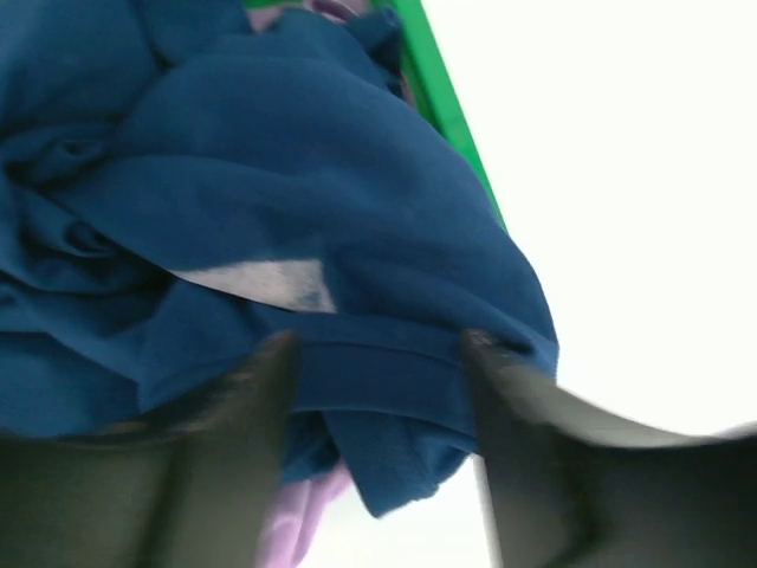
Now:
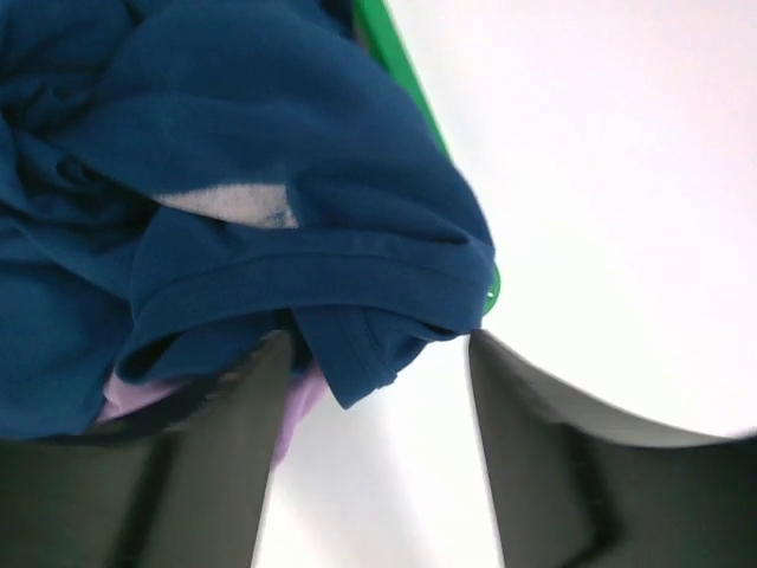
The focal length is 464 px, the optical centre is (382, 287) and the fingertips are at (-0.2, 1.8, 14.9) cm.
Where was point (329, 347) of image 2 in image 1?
[362, 454]
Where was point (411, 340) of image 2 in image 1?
[451, 450]
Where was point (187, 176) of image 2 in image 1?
[210, 251]
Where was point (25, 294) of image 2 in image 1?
[19, 368]
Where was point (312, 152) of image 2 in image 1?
[355, 228]
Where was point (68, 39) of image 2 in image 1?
[84, 88]
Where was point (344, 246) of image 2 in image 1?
[386, 336]
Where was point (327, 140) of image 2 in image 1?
[373, 216]
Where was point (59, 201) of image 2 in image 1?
[64, 267]
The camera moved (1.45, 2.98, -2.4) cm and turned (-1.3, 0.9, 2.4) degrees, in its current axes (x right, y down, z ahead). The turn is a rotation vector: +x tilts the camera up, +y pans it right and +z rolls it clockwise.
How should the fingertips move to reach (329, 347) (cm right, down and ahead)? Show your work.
In image 1: (362, 454)
Lens distortion: small
Corrected for the turn = (362, 454) rotated by (1.3, -0.9, -2.4) degrees = (362, 443)
Shift in y = 443 - 347 = 96 px
Pixels from centre = 443 - 287 = 156 px
Depth = (focal length * move down - pixels from centre * move ahead) / shift = (464 * 2.98 - 156 * (-2.4)) / 96 = (1382.72 - (-374.4)) / 96 = 1757.12 / 96 = 18.3 cm
Right of the camera = (x - centre x) * depth / focal length = (329 - 382) * 18.3 / 464 = -2.1 cm
Down from the camera = (y - centre y) * depth / focal length = (347 - 287) * 18.3 / 464 = 2.4 cm
Offset = (right, down, depth) - fingertips = (-2.1, 2.4, 18.3) - (-0.2, 1.8, 14.9) = (-1.9, 0.6, 3.4) cm
Between the fingers? no
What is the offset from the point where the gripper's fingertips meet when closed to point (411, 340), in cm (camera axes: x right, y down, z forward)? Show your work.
In image 1: (451, 450)
Lens distortion: small
Corrected for the turn = (451, 450) rotated by (1.3, -0.9, -2.4) degrees = (450, 435)
Shift in y = 435 - 340 = 95 px
Pixels from centre = 435 - 287 = 148 px
Depth = (focal length * move down - pixels from centre * move ahead) / shift = (464 * 2.98 - 148 * (-2.4)) / 95 = (1382.72 - (-355.2)) / 95 = 1737.92 / 95 = 18.3 cm
Right of the camera = (x - centre x) * depth / focal length = (411 - 382) * 18.3 / 464 = 1.1 cm
Down from the camera = (y - centre y) * depth / focal length = (340 - 287) * 18.3 / 464 = 2.1 cm
Offset = (right, down, depth) - fingertips = (1.1, 2.1, 18.3) - (-0.2, 1.8, 14.9) = (1.3, 0.3, 3.4) cm
Between the fingers? no
